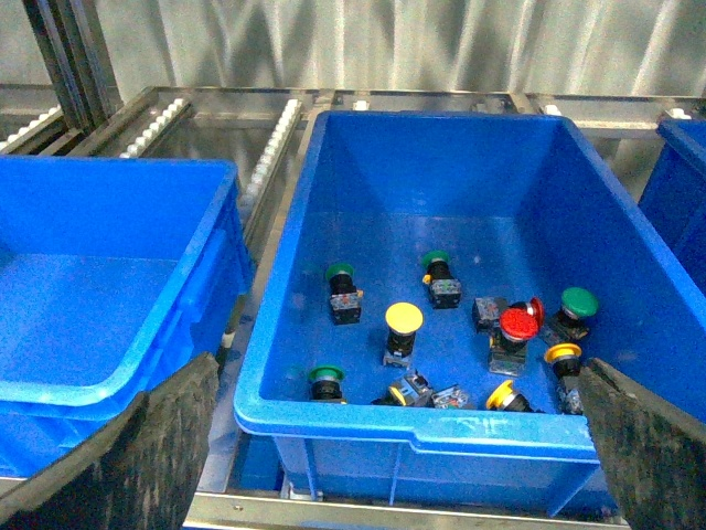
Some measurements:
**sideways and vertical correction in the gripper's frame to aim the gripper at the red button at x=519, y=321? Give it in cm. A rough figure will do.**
Move the gripper 17 cm right and 21 cm down.

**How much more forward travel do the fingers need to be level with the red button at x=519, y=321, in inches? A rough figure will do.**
12 in or so.

